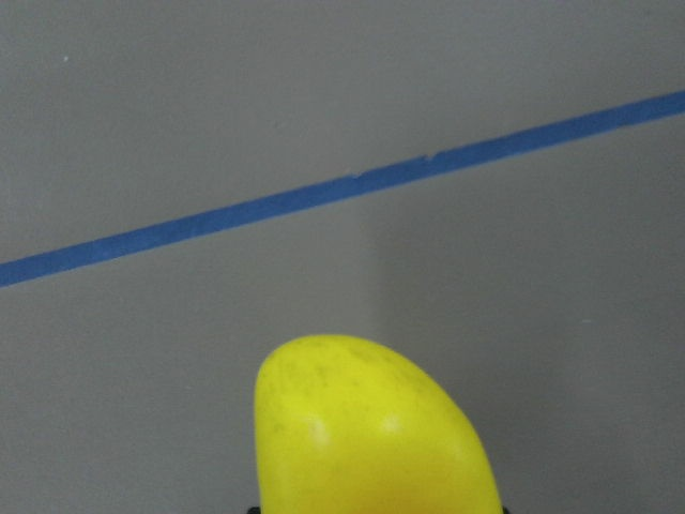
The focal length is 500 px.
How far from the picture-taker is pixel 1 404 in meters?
0.215

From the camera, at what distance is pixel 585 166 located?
0.219 meters

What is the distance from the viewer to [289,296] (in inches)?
8.55

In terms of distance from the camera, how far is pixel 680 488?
218 millimetres

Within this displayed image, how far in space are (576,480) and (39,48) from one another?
0.991 ft

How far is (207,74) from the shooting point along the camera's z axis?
0.715 feet

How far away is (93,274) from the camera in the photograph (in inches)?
8.51

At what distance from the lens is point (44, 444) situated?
0.706 ft

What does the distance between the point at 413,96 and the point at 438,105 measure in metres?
0.011

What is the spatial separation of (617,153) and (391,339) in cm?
12.9

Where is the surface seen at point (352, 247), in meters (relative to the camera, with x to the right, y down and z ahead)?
(0.004, -0.005, 0.218)

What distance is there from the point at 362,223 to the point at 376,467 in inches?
4.20

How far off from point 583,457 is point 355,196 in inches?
5.97

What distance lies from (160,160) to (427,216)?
4.71 inches

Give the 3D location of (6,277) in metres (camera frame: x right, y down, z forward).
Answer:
(-0.146, 0.008, 0.216)

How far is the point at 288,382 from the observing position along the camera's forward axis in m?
0.163

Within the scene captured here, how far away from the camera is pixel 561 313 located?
21.8 centimetres

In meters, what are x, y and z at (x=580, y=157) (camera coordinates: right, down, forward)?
(0.105, -0.045, 0.219)
